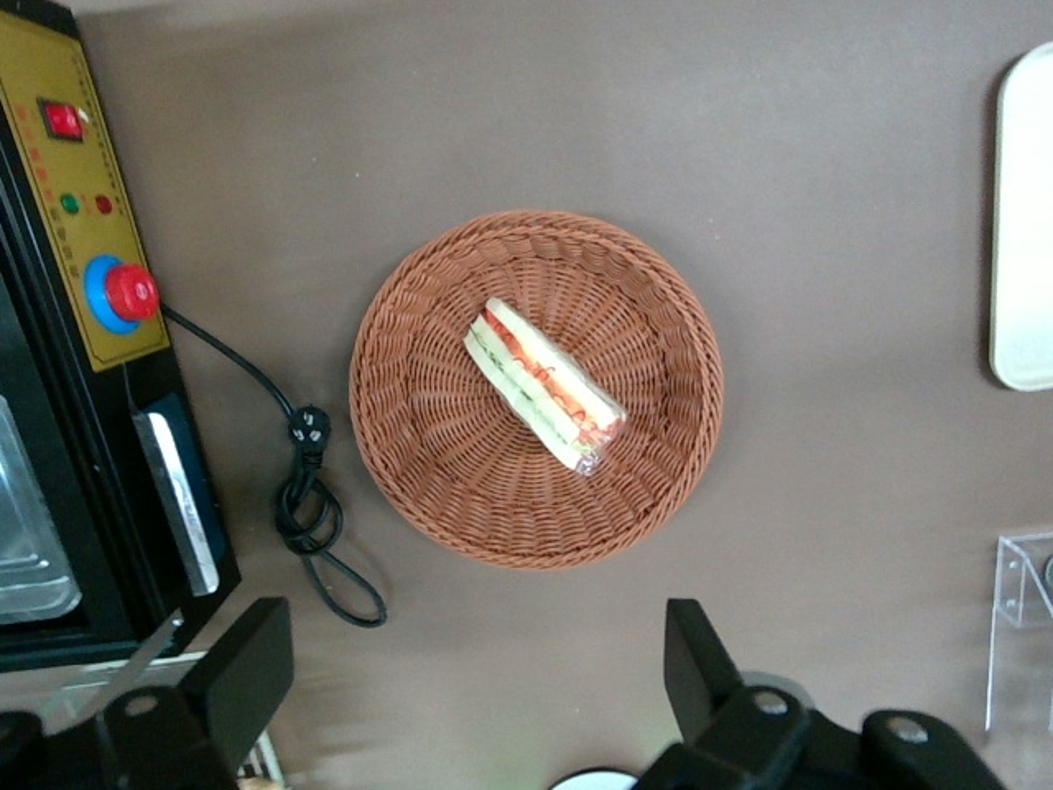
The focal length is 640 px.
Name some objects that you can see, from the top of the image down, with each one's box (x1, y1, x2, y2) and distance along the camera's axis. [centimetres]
black toaster oven: [0, 0, 239, 672], 45.9 cm
brown wicker basket: [350, 211, 722, 569], 57.0 cm
wrapped sandwich: [464, 298, 627, 476], 44.5 cm
black power cord: [161, 304, 387, 629], 55.8 cm

